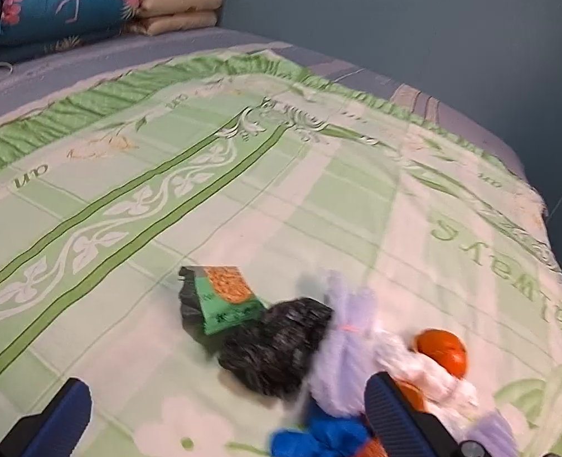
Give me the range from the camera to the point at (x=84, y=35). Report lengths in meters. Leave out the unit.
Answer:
1.064
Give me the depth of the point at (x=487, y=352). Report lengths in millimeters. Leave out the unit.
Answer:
345
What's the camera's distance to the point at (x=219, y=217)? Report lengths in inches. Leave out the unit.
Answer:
16.1
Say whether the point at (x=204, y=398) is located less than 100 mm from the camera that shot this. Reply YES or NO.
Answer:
NO
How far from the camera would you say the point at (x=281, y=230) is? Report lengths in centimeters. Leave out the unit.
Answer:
41.6
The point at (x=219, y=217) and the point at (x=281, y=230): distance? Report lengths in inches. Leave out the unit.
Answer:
3.0
